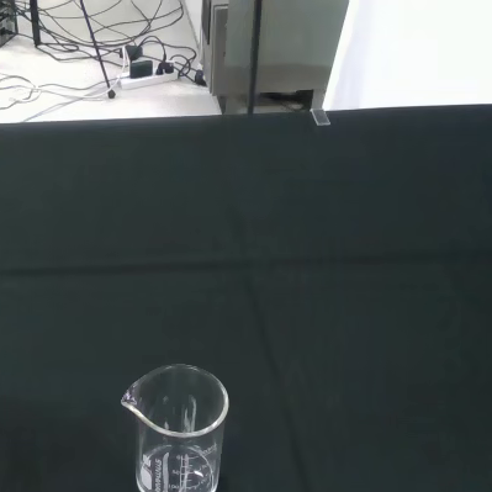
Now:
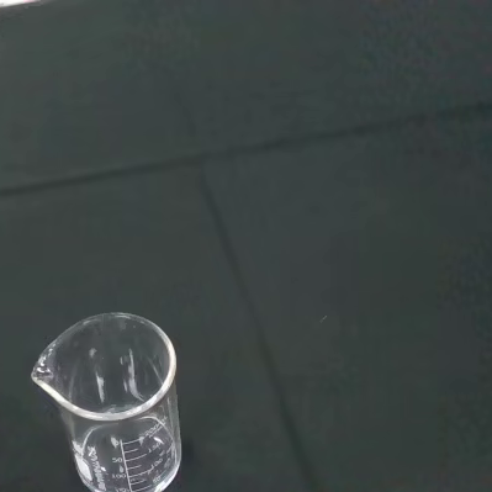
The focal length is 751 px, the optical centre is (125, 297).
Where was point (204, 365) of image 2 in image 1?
[239, 420]
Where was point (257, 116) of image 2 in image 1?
[295, 236]
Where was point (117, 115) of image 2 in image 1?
[183, 219]
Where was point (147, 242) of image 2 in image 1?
[200, 321]
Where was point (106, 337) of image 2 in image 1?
[178, 381]
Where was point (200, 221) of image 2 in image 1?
[244, 311]
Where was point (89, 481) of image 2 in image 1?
[148, 490]
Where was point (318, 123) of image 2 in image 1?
[344, 248]
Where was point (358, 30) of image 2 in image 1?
[382, 178]
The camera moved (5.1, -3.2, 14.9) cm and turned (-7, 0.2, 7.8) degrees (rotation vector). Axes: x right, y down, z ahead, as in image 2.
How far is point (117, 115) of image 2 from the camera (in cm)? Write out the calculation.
In image 1: (183, 219)
Lens distortion: small
Without the rotation = (183, 219) rotated by (7, -0.2, -7.8) degrees = (164, 118)
Disparity in x = 164 − 117 = 47 px
Pixels from centre = 164 − 125 = 39 px
Depth = (focal length × move right − pixels from centre × move ahead) / disparity = (751 × 5.1 − 39 × 14.9) / 47 = (3830.1 − 581.1) / 47 = 3249 / 47 = 69.1 cm
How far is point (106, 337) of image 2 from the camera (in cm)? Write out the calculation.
In image 1: (178, 381)
Lens distortion: small
Without the rotation = (178, 381) rotated by (7, -0.2, -7.8) degrees = (180, 281)
Disparity in x = 180 − 106 = 74 px
Pixels from centre = 180 − 125 = 55 px
Depth = (focal length × move right − pixels from centre × move ahead) / disparity = (751 × 5.1 − 55 × 14.9) / 74 = (3830.1 − 819.5) / 74 = 3010.6 / 74 = 40.7 cm
